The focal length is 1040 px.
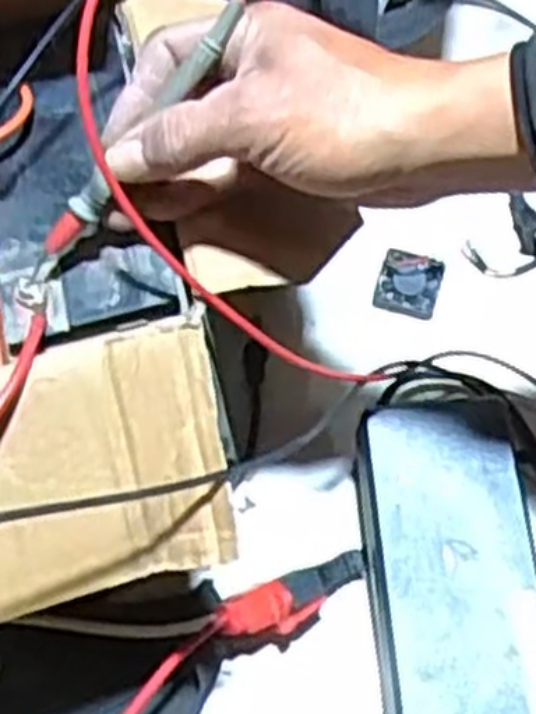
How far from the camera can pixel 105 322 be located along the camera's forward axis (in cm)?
43.4

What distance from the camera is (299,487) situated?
615mm

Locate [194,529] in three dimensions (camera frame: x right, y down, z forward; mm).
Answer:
(-28, 65, 429)

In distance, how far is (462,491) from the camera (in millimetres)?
536

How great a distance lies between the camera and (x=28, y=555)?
432 millimetres

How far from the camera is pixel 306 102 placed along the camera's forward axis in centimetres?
36.4

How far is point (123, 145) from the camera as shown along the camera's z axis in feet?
1.307

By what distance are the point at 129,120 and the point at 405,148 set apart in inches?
4.49

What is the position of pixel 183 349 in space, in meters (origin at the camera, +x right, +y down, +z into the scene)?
(-0.033, -0.004, 0.418)

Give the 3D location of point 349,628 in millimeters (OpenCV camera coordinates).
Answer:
(58, 182, 752)

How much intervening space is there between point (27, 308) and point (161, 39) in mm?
123

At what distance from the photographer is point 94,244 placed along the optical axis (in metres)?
0.443

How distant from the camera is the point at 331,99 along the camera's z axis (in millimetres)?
363

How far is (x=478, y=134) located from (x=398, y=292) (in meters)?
0.288

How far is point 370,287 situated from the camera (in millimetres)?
651
